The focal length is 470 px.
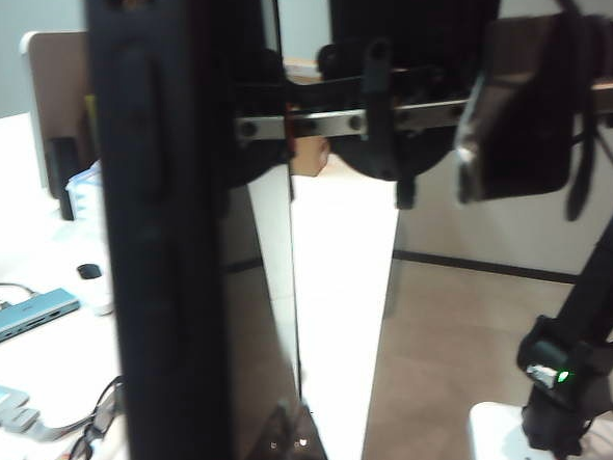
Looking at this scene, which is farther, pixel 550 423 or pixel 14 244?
pixel 14 244

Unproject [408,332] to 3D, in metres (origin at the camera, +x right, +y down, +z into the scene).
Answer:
(0.426, 0.428, 1.946)

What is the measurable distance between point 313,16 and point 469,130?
82.02 inches

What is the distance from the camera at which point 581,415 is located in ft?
1.50

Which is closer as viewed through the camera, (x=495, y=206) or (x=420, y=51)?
(x=420, y=51)

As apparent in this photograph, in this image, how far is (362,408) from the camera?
1.789ft

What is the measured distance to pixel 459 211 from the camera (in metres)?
2.37

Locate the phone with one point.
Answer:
(165, 245)

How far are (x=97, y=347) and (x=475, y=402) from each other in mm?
1374

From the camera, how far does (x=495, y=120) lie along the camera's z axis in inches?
6.01

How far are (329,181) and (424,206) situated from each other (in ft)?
3.99

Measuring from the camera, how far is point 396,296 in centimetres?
219.1

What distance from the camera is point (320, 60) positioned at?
0.678ft

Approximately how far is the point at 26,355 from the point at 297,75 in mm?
890

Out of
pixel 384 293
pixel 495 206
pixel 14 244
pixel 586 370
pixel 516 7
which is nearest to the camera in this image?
pixel 586 370

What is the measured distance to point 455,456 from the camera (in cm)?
139.9

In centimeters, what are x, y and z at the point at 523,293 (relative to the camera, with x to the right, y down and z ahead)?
(106.3, 31.1, 229.0)

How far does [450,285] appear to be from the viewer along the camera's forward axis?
2.33 m
